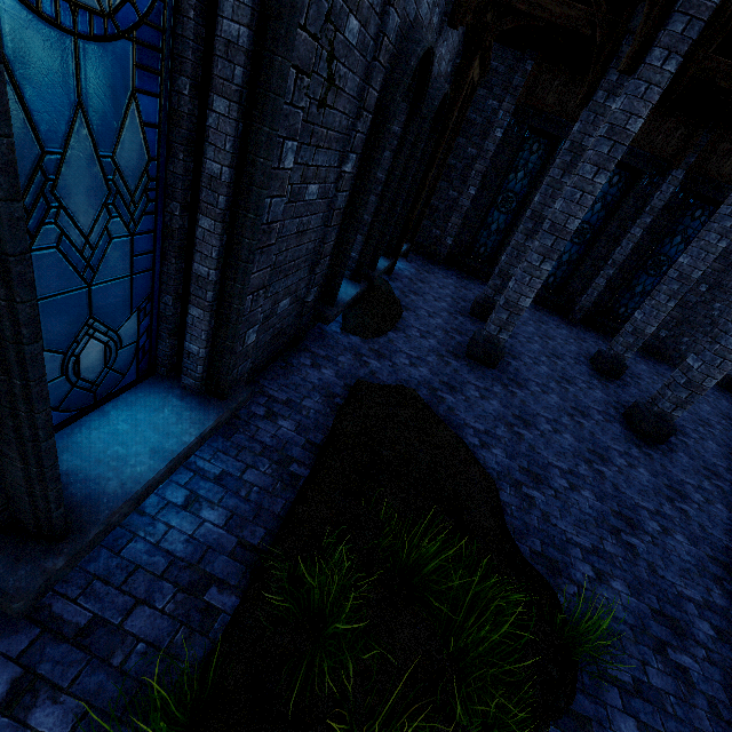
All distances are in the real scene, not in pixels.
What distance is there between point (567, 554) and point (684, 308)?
542 inches

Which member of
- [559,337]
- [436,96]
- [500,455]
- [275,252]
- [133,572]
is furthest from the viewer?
[559,337]

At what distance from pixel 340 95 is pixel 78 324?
3366mm

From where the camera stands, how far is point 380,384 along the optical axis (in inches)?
242

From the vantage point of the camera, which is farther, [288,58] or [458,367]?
[458,367]

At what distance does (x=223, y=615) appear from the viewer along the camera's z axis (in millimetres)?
2820

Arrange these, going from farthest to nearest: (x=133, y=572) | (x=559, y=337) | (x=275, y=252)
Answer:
(x=559, y=337), (x=275, y=252), (x=133, y=572)

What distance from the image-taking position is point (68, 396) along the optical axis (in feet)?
9.04

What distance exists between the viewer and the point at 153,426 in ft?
10.6

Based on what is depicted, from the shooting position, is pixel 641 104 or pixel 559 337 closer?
pixel 641 104

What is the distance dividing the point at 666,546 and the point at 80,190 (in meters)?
7.75

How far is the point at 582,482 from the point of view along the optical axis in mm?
5918

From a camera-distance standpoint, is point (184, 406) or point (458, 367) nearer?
point (184, 406)

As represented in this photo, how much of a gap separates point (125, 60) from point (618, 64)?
10115 millimetres

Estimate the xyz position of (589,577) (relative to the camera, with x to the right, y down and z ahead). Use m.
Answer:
(2.67, 2.52, 4.36)

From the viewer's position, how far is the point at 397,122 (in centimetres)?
647

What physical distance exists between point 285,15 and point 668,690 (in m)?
6.43

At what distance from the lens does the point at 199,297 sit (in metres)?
3.15

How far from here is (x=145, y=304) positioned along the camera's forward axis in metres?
3.10

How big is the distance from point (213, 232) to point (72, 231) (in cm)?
89

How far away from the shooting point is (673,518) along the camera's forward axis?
595 centimetres

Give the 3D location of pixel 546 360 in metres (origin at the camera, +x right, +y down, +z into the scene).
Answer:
(4.94, -0.14, 10.03)

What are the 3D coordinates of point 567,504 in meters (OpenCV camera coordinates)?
(2.93, 2.02, 5.32)
